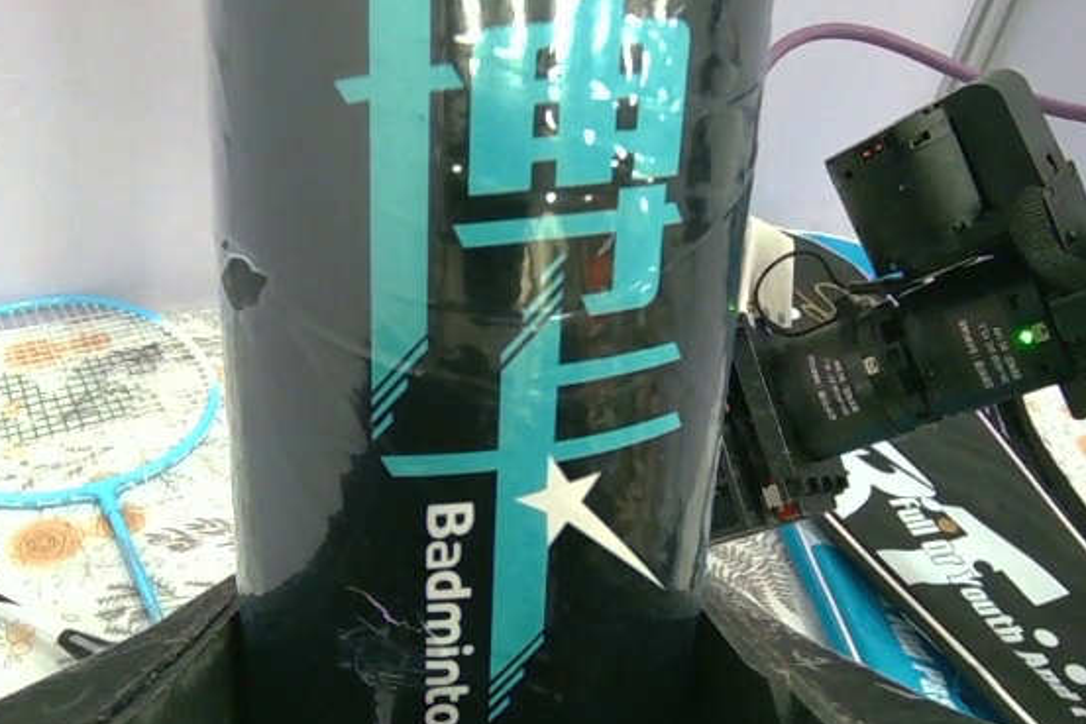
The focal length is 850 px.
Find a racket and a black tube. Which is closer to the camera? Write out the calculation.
Racket: pixel (59, 389), depth ≈ 57.8 cm
Black tube: pixel (488, 154), depth ≈ 7.5 cm
Depths: 7.5 < 57.8
Closer: black tube
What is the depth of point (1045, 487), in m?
0.610
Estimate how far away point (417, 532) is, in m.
0.086
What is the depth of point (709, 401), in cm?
9.7
